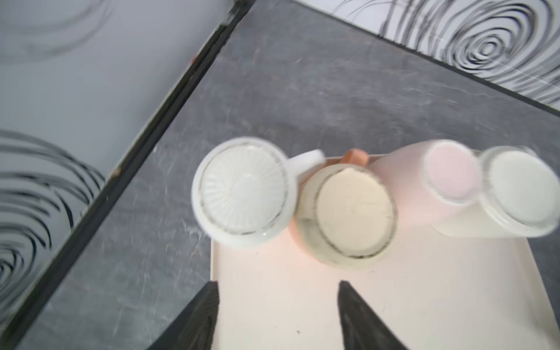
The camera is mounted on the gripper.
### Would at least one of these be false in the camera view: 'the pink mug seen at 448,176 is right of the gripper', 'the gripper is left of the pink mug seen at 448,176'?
no

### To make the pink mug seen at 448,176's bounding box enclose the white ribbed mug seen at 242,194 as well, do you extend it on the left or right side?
left

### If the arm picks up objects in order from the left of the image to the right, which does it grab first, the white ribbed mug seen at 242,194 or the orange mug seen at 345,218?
the white ribbed mug

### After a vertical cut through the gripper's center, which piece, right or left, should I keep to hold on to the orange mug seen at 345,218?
right

